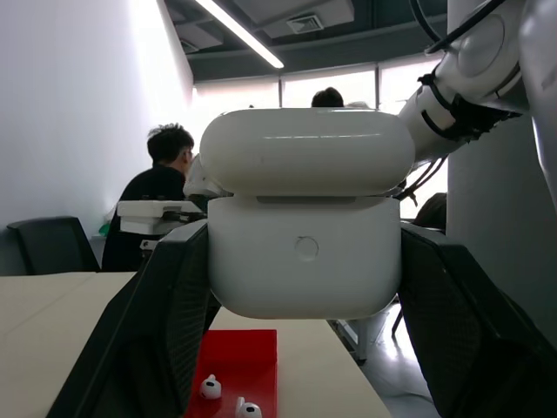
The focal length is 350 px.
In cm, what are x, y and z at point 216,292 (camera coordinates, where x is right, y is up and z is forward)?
(-1.6, -2.1, 9.0)

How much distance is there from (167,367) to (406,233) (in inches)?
2.50

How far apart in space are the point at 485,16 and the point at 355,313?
25.9 cm

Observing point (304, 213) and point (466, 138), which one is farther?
point (466, 138)

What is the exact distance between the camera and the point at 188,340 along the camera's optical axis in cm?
7.2

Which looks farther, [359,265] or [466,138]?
[466,138]

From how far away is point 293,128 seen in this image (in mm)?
76

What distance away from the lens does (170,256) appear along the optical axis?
7.4cm

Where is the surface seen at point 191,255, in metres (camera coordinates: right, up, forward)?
(-0.019, -0.010, 0.077)

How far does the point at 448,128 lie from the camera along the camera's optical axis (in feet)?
0.986

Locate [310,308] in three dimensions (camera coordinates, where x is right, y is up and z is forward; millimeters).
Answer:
(8, -24, 86)

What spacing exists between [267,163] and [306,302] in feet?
0.118

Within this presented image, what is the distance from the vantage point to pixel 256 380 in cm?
32.8

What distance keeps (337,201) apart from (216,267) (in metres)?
0.035

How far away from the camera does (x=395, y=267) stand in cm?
8.6

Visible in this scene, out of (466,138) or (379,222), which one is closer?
(379,222)

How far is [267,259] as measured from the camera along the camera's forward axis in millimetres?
85

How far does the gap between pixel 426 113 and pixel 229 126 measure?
281 millimetres

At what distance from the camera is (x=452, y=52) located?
27.4 centimetres

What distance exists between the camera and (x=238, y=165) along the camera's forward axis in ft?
0.255
